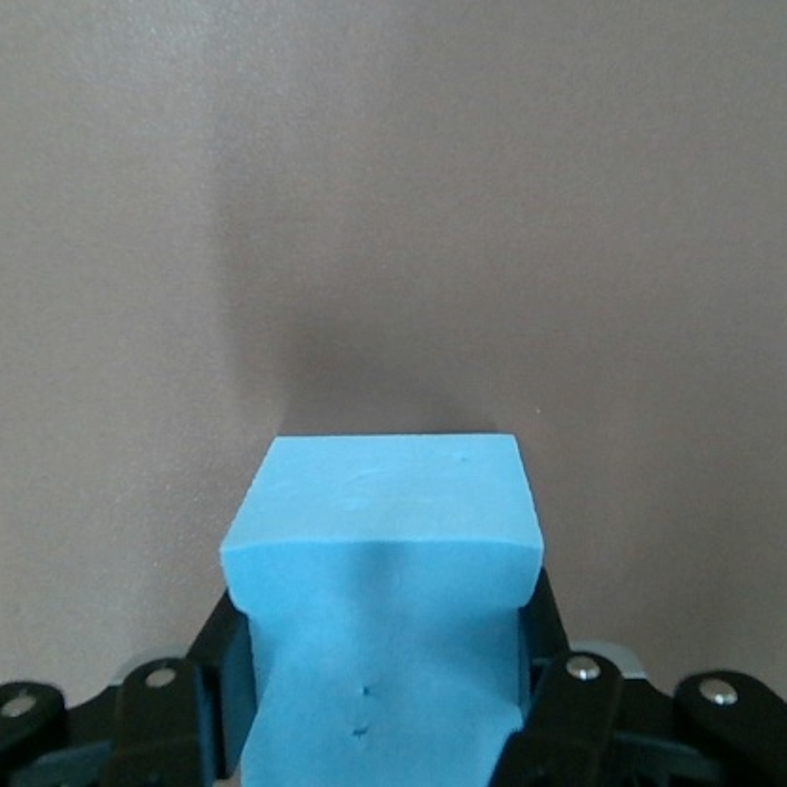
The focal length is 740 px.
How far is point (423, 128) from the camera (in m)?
0.17
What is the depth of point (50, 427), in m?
0.18
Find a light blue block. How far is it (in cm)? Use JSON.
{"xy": [382, 558], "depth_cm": 13.1}
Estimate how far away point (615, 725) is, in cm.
10.2
